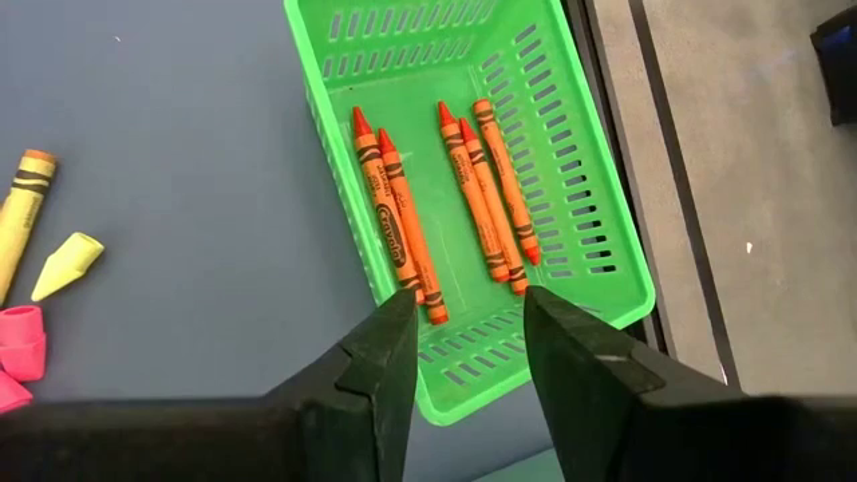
Robot, how far forward along the tool axis is the yellow crayon seen at <31, 182> from your fingertips?
About 4.8 centimeters.
Gripper needs to face the orange crayon seen at <484, 111>. What's the shift across and up/down?
Right 1.7 centimeters, up 3.9 centimeters.
distance gripper fingertips→the pink cap seen at <22, 328>?
About 14.5 centimeters.
left or right of the gripper, the green tray seen at <397, 54>?
Left.
I'm the arm. In my wrist camera, how far is the green tray seen at <397, 54> above or below where I'm pointing?
Up 6.5 centimeters.
What's the vertical misalignment between the gripper heading and the yellow crayon seen at <31, 182>, seen in the wrist cam?
Up 2.2 centimeters.
Side offset from my fingertips to the yellow crayon seen at <31, 182>?
Left 14.5 centimeters.
Checking: how far is the green tray seen at <397, 54> from my camera right now?
About 19.1 centimeters.
